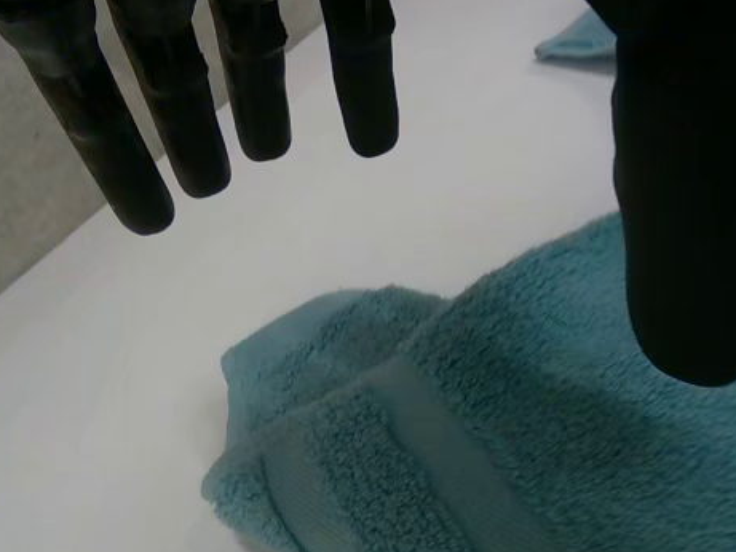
the spot at pixel (x=166, y=308) z-depth (centimeters): 48.0
the spot at pixel (x=117, y=241) depth estimate (centimeters): 58.1
nearest pick (the spot at pixel (x=299, y=189), the spot at pixel (x=363, y=248)): spot at pixel (x=363, y=248)
